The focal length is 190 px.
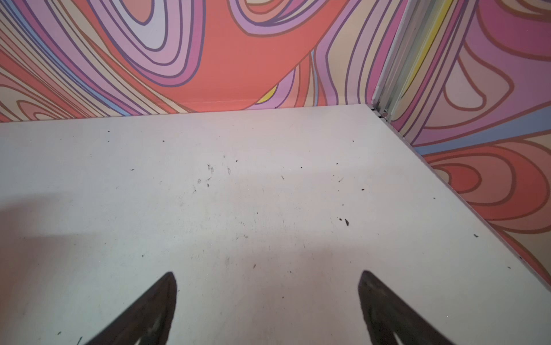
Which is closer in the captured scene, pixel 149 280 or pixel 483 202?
pixel 149 280

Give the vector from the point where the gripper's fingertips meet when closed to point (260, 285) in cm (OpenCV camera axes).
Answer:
(-0.4, 4.3, 7.5)

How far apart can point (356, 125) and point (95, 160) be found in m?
0.425

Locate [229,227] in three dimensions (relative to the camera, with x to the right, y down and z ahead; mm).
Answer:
(-40, 56, 209)

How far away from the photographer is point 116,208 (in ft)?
0.748

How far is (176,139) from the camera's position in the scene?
0.323 m

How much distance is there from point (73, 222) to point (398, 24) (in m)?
0.561

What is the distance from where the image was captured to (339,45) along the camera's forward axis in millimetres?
364

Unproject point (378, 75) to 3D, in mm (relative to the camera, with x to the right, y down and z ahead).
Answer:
(237, -189, 404)

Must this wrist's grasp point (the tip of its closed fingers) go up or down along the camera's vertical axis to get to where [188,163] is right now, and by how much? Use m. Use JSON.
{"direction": "up", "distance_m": 0.061}

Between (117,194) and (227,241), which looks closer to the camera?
(227,241)

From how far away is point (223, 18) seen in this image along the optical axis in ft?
1.074

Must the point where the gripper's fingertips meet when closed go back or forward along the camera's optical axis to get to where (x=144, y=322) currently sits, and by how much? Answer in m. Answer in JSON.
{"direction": "back", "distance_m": 0.025}

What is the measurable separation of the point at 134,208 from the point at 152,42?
282mm

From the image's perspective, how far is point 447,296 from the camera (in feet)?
0.530

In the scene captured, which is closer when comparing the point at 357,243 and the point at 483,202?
the point at 357,243

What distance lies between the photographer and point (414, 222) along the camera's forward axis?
0.211 m

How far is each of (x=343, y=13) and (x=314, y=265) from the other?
14.97 inches

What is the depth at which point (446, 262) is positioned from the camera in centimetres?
18.1

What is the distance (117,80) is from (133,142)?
0.148m

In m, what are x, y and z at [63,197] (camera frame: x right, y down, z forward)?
(-0.252, 0.029, 0.241)

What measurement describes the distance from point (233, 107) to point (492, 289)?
16.89 inches

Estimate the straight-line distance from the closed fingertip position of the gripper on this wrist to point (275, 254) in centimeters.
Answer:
9.8

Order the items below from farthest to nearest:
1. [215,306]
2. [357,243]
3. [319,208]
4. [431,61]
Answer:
[431,61] > [319,208] > [357,243] > [215,306]

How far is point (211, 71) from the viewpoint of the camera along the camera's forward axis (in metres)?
0.377

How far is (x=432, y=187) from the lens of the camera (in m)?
0.244

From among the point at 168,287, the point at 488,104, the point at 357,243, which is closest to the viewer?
the point at 168,287
